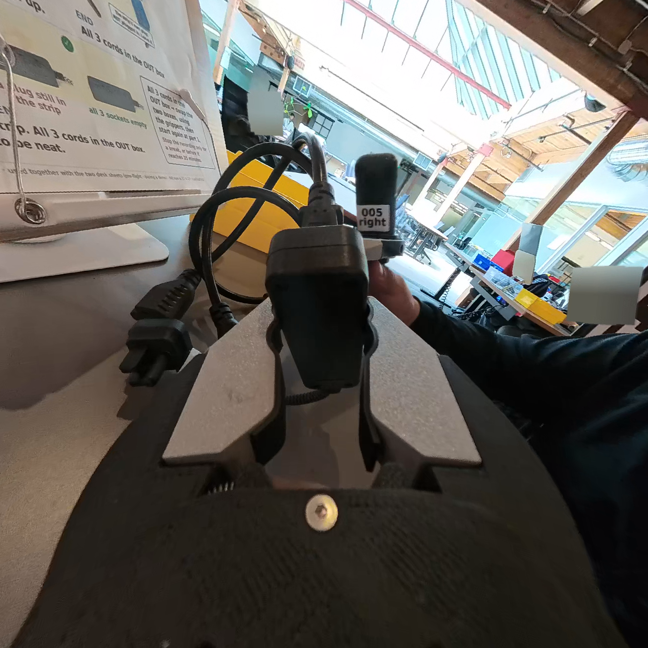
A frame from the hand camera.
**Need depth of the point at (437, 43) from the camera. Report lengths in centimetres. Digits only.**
455.9

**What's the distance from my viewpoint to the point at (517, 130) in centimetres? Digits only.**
482.8

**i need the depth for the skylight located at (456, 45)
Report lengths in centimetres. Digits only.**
444.3

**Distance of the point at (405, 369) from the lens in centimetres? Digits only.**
8.7

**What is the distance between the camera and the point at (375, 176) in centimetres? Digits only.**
28.9

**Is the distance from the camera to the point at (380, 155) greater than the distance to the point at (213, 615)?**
Yep

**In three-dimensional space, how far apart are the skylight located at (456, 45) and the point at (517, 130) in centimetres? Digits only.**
172.8

